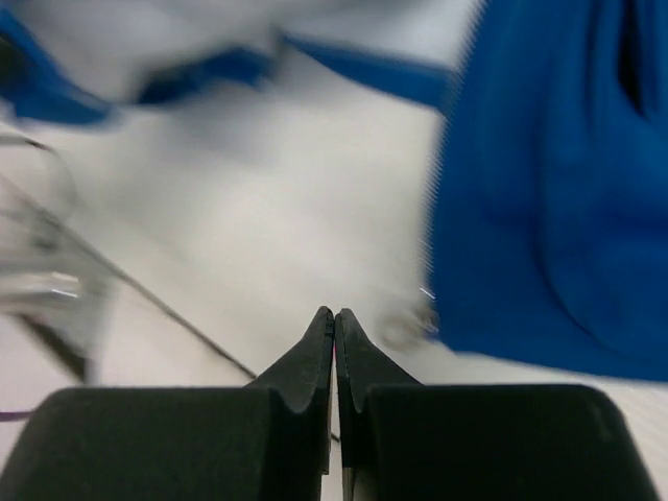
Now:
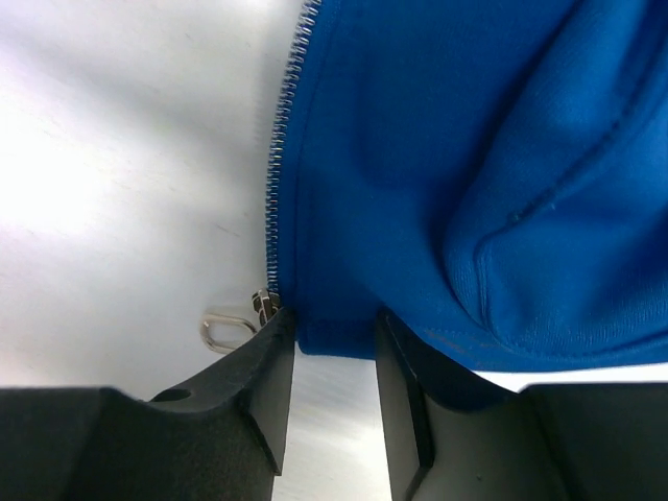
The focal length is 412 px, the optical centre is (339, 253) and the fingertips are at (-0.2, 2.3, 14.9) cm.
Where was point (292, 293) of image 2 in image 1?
[441, 307]
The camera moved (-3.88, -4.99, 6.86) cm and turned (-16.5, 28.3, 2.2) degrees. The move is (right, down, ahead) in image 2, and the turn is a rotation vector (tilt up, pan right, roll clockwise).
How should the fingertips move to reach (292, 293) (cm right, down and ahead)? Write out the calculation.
In image 1: (441, 307)
Lens distortion: small
With the camera's turn undone = (441, 307) rotated by (16.5, -28.3, -2.2) degrees = (231, 185)
Shift in y = 185 - 293 = -108 px
Pixels from centre = 185 - 253 = -68 px
Depth = (focal length · move down - pixels from centre · move ahead) / shift = (412 · (-4.99) - (-68) · 6.86) / (-108) = (-2055.88 - (-466.48)) / (-108) = -1589.4 / (-108) = 14.7 cm
Right of the camera = (x - centre x) · depth / focal length = (292 - 339) · 14.7 / 412 = -1.7 cm
Down from the camera = (y - centre y) · depth / focal length = (293 - 253) · 14.7 / 412 = 1.4 cm
Offset = (right, down, depth) - fingertips = (-1.7, 1.4, 14.7) - (-0.2, 2.3, 14.9) = (-1.5, -0.9, -0.2) cm
Between the fingers? maybe
